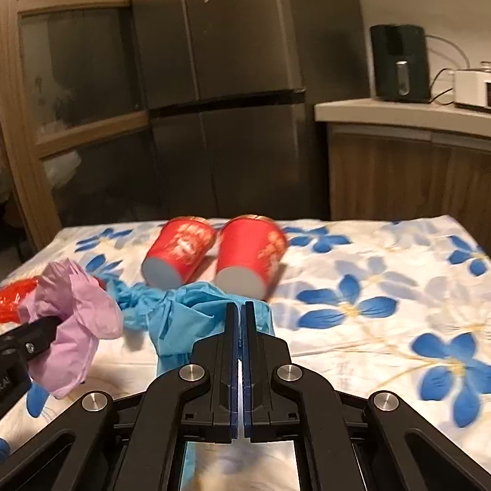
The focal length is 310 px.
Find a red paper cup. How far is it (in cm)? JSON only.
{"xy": [252, 241], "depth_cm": 30.9}
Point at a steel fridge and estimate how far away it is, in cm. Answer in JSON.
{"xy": [246, 9], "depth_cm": 69.8}
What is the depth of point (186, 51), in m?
0.906
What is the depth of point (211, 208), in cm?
115.8
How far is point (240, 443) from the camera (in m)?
0.171
